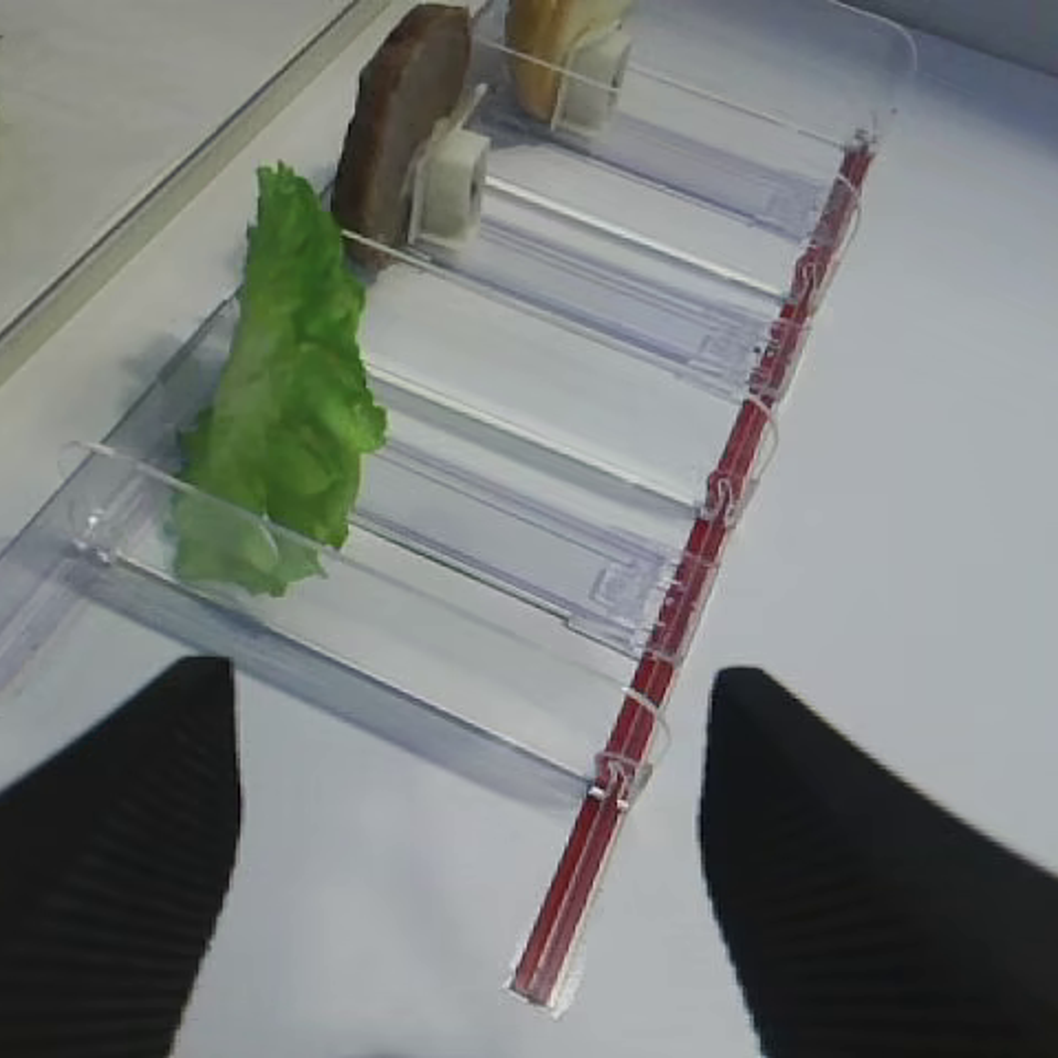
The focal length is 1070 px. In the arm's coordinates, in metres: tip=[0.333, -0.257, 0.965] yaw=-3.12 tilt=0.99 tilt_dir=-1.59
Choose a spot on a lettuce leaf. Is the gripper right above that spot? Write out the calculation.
Lettuce leaf: at (287, 430)
Spot straight below the gripper: (433, 1000)
Gap right in the image ≈ -0.043 m
Gap up in the image ≈ 0.123 m
Image right, in the arm's axes = (cos(yaw), sin(yaw)) = (cos(-3.12), sin(-3.12)) = (-1.000, -0.022)
Image up, in the arm's axes = (-sin(yaw), cos(yaw)) = (0.022, -1.000)
Move = gap right * image right + gap up * image up = -0.043 * (-1.000, -0.022) + 0.123 * (0.022, -1.000) = (0.046, -0.122) m
New position = tip + move = (0.333, -0.257) + (0.046, -0.122) = (0.379, -0.379) m
Length of the move = sqrt(0.046^2 + (-0.122)^2) = 0.130 m
Lined up (within 0.02 m)? 0.130 >= 0.02, so no
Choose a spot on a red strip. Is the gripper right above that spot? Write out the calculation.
Red strip: at (556, 931)
Spot straight below the gripper: (433, 1000)
Gap right in the image ≈ 0.030 m
Gap up in the image ≈ 0.016 m
Image right, in the arm's axes = (cos(yaw), sin(yaw)) = (cos(-3.12), sin(-3.12)) = (-1.000, -0.022)
Image up, in the arm's axes = (-sin(yaw), cos(yaw)) = (0.022, -1.000)
Move = gap right * image right + gap up * image up = 0.030 * (-1.000, -0.022) + 0.016 * (0.022, -1.000) = (-0.030, -0.017) m
New position = tip + move = (0.333, -0.257) + (-0.030, -0.017) = (0.303, -0.274) m
Length of the move = sqrt((-0.030)^2 + (-0.017)^2) = 0.034 m
Lined up (within 0.02 m)? 0.034 >= 0.02, so no
